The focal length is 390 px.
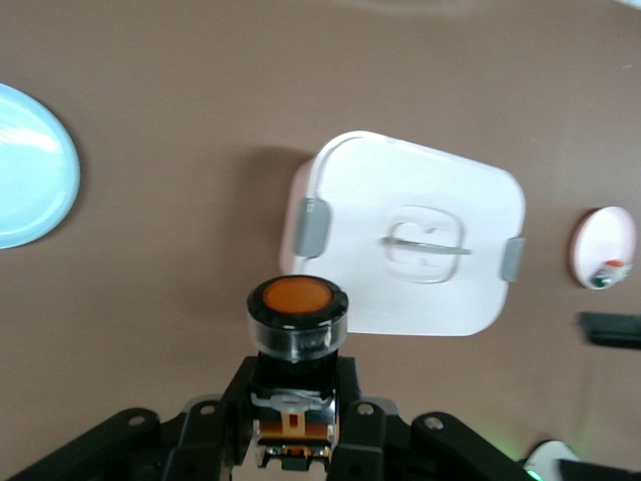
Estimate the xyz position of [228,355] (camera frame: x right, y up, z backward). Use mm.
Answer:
(-137, -171, -580)

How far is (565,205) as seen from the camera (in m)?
0.804

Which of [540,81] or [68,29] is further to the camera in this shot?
[540,81]

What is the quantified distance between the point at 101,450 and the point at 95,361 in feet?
1.614

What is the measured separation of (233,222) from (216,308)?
12.6 centimetres

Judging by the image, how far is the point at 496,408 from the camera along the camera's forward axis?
821 mm

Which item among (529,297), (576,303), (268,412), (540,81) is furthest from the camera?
(576,303)

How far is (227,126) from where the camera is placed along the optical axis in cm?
53.0

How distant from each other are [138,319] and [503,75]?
2.347 ft

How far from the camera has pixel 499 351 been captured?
0.796 meters

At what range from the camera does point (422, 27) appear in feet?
2.027

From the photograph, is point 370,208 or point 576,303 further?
point 576,303

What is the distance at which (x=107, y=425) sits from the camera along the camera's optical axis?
0.108 m

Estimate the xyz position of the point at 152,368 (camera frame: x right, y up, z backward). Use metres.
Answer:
(-0.233, -0.177, -0.541)

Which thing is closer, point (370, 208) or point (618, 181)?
point (370, 208)

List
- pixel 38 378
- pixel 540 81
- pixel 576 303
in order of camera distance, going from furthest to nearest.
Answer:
pixel 576 303 → pixel 540 81 → pixel 38 378

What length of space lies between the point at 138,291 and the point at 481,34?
67.6 centimetres

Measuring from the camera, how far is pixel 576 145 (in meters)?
0.790

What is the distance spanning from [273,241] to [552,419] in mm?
803

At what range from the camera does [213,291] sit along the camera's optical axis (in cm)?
55.7

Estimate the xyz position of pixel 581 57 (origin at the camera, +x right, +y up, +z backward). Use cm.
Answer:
(50.7, 35.6, -75.7)

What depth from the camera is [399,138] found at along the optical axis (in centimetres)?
63.2

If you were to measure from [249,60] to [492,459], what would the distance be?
543mm
